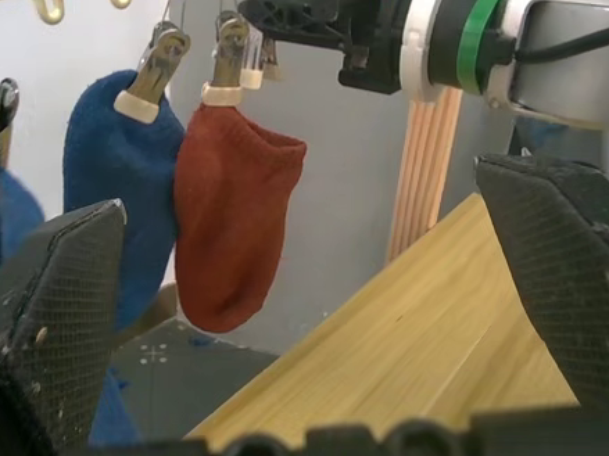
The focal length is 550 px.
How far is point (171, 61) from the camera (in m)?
0.263
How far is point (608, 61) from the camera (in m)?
0.209
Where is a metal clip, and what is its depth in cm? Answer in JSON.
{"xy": [136, 103], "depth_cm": 27.5}
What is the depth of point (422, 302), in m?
0.472
